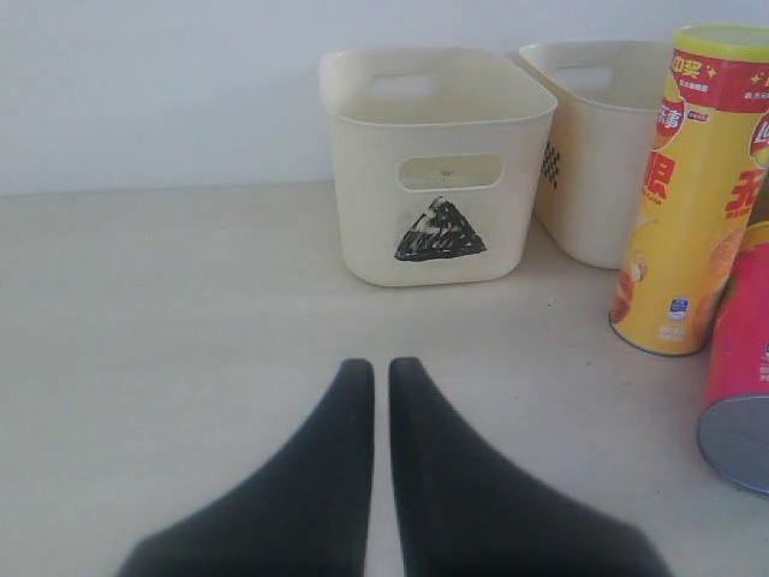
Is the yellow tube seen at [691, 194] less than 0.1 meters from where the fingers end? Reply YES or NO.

NO

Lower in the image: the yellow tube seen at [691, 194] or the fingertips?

the fingertips

